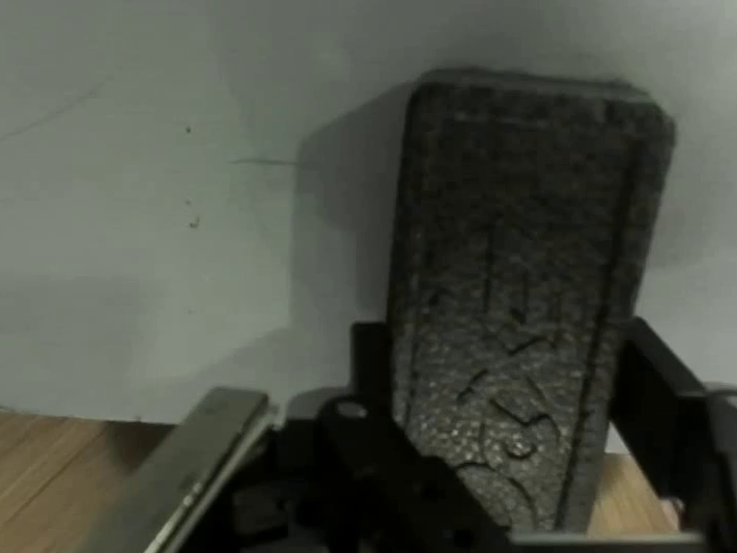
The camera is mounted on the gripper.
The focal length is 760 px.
Compare the depth of the surface at (161, 412) and the surface at (602, 93). Which is farther?
(A) the surface at (161, 412)
(B) the surface at (602, 93)
A
The dark grey block at (527, 270) from the surface at (161, 412), distance?
(A) 10.7 cm
(B) 31.1 cm
(C) 18.3 cm
A
nearer the camera? the surface at (444, 503) or the surface at (534, 348)
(A) the surface at (444, 503)
(B) the surface at (534, 348)
A
Find the distance between the dark grey block at (527, 270) and the camera.
(A) 15.8 cm
(B) 30.2 cm
A
What's the camera's distance to the surface at (449, 126)?
(A) 15.4 cm
(B) 26.5 cm
A
